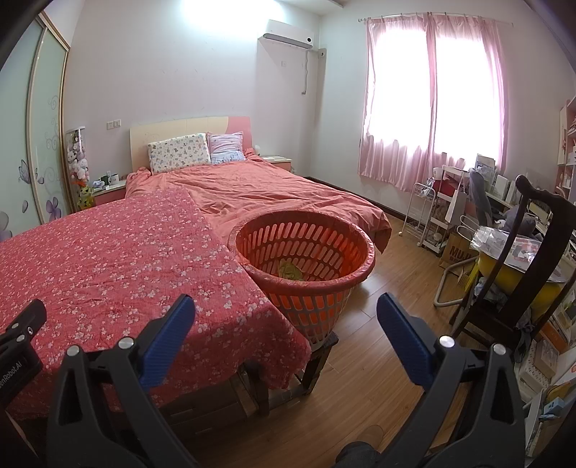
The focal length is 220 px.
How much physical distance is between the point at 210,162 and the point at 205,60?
136.4 centimetres

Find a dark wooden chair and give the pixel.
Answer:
(533,259)

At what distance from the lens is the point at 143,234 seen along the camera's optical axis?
1.236 ft

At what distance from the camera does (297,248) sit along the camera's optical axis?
0.576 m

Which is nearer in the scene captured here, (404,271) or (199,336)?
(199,336)

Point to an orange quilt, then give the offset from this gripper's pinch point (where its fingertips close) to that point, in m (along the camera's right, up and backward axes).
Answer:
(259, 191), offset (-0.192, 0.344, -1.392)

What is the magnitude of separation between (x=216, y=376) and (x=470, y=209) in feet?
6.386

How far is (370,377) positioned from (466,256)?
1342 mm

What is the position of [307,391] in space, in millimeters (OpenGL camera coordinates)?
(81, -623, -722)

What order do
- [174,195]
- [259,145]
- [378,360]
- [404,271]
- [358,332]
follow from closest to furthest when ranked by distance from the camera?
1. [174,195]
2. [378,360]
3. [358,332]
4. [404,271]
5. [259,145]

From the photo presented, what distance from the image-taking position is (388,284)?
1.394 metres

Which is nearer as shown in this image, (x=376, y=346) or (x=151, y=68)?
(x=376, y=346)

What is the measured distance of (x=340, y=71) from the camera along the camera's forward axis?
2.452 metres

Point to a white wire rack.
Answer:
[425,216]

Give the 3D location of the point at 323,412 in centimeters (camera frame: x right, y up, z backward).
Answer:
(14.8, -71.2, -66.9)

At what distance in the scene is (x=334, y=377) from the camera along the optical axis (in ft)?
2.683

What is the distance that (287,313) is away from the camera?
34.6 cm

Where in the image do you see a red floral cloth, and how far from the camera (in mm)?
[108, 259], 292 mm

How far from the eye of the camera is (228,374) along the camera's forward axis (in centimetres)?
25.6

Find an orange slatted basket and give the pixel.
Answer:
(306, 259)

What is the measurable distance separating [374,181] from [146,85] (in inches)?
119.05

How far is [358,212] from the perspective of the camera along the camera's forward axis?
4.022 ft
